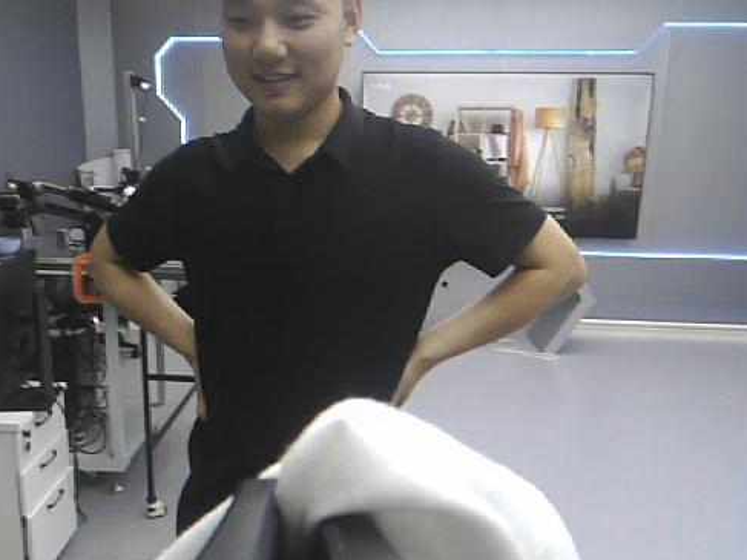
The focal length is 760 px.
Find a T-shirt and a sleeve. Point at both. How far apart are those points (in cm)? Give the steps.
T-shirt: pixel (315, 264), depth ≈ 102.0 cm
Sleeve: pixel (490, 221), depth ≈ 101.9 cm
Offset in the image plane ≈ 24.1 cm
Depth offset = 102.0 - 101.9 = 0.1 cm
Distance = √(offset in the image plane² + depth offset²) = √(24.1² + 0.1²) = 24.1 cm
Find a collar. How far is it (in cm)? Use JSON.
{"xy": [236, 144], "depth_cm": 102.9}
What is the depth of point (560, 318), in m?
5.317
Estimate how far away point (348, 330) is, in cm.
105.8
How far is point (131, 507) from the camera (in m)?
3.057
